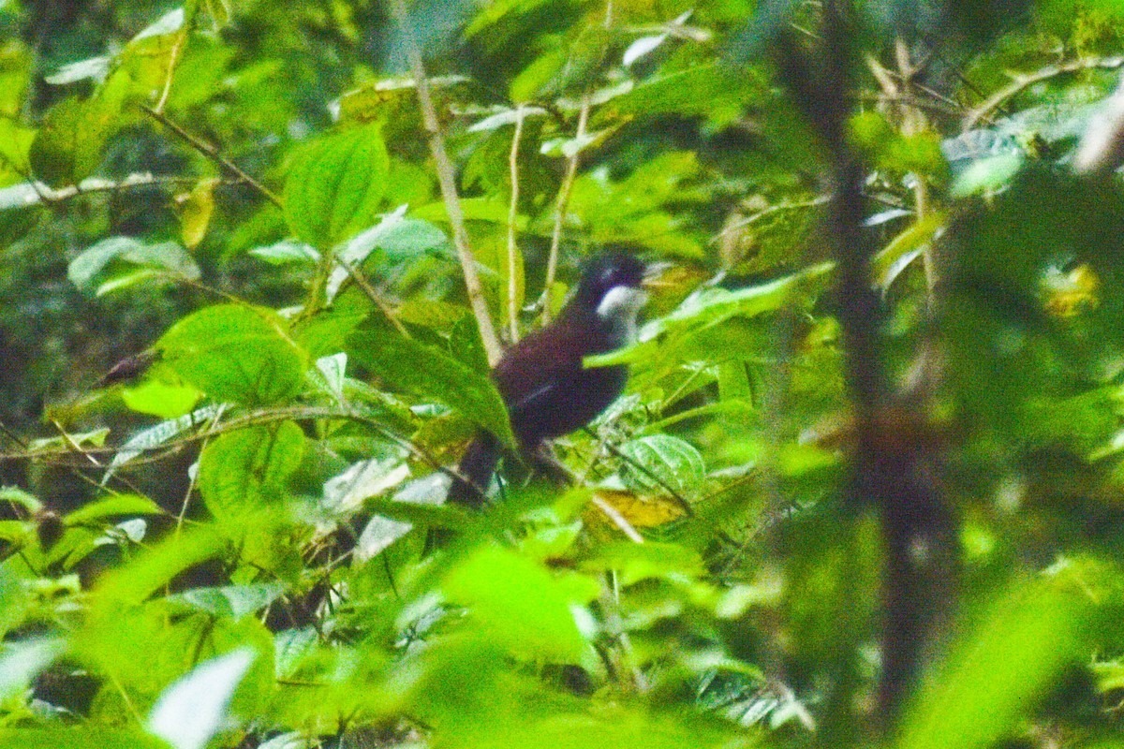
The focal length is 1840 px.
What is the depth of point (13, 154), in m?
1.26
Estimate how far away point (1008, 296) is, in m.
0.61
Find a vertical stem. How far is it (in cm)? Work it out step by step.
Location: (914, 128)
Edge pixels: (900, 38), (929, 299)
Size in pixels = √((929 - 900)² + (299 - 38)²) = 263 px
Actual size ≈ 16.7 cm
Depth = focal length · actual size / size in pixels = 1840 · 16.7 / 263 = 116.8 cm
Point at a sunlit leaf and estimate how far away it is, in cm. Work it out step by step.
Location: (431, 375)
Edge pixels: (353, 332), (513, 435)
Size in pixels = √((513 - 353)² + (435 - 332)²) = 190 px
Actual size ≈ 9.6 cm
Depth = focal length · actual size / size in pixels = 1840 · 9.6 / 190 = 93.0 cm
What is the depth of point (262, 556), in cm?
108.4
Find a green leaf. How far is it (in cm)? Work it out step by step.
Location: (718, 310)
Edge pixels: (585, 361), (833, 268)
Size in pixels = √((833 - 585)² + (361 - 268)²) = 265 px
Actual size ≈ 13.2 cm
Depth = focal length · actual size / size in pixels = 1840 · 13.2 / 265 = 91.7 cm
